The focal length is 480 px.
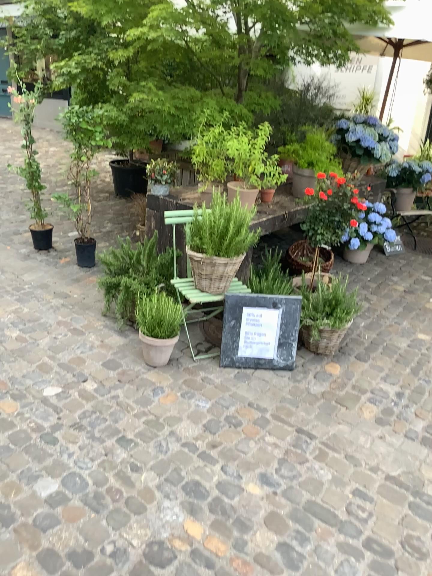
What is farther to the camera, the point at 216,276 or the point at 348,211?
the point at 348,211

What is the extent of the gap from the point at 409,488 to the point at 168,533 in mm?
1059

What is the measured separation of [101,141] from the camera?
386 cm

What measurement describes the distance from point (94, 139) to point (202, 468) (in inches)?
108

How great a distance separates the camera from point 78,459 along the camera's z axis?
2004 millimetres

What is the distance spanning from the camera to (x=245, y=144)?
2.94 metres

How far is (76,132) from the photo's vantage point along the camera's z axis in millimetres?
3803

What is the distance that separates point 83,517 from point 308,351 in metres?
1.73

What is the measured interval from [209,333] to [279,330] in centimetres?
48

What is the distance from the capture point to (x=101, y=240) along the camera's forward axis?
461cm

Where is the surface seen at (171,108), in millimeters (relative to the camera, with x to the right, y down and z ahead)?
(-332, -1306, 3598)

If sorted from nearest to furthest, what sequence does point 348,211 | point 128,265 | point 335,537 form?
point 335,537, point 348,211, point 128,265

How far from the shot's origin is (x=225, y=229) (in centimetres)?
269

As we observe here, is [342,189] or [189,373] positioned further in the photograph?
[342,189]

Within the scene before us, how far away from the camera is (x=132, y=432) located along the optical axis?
2.19m

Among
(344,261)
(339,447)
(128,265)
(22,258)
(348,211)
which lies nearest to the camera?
(339,447)

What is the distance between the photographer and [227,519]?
1.79m

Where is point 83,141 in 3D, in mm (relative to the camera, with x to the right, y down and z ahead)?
(-1043, -1106, 3783)

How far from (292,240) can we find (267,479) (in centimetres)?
257

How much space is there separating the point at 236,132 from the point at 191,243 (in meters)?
0.92

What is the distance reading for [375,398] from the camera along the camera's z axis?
2.65 m

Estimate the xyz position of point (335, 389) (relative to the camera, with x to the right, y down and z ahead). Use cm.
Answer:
(68, 61, 270)

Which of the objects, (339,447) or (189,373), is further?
(189,373)
